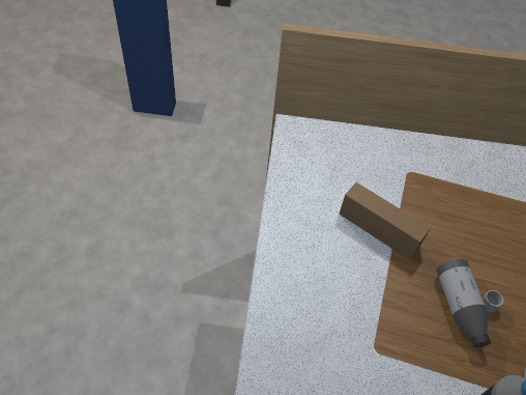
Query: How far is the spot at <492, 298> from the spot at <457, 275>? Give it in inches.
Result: Approximately 3.8 inches.
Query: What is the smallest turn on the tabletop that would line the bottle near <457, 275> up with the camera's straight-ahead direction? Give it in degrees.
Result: Approximately 13°.
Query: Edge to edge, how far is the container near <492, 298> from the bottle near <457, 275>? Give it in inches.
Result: Approximately 0.5 inches.
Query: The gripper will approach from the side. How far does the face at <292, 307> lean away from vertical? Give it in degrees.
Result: Approximately 90°.
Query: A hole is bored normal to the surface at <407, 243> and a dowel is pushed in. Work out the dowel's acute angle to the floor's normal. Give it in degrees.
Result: Approximately 90°.
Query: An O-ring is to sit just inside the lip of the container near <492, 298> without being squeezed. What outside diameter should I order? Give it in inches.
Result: Approximately 1.1 inches.
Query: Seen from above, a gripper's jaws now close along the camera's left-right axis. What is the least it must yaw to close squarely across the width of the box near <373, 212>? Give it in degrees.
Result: Approximately 57°.
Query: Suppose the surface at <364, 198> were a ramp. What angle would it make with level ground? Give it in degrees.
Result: Approximately 1°.
